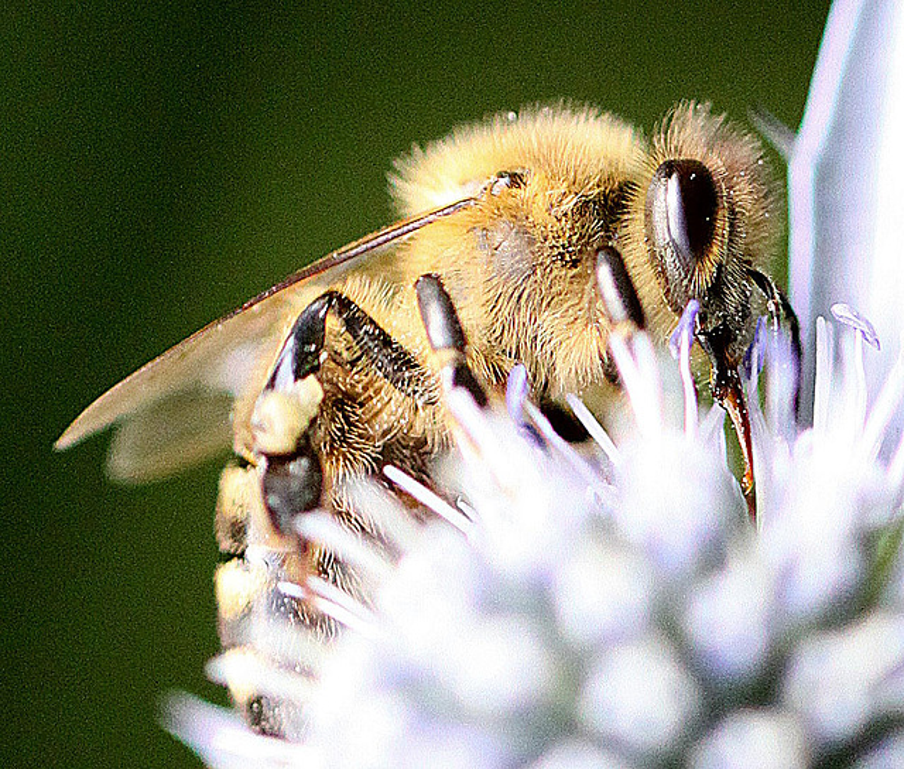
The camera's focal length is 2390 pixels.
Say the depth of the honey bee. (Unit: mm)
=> Looking through the camera, the honey bee is about 37 millimeters away.
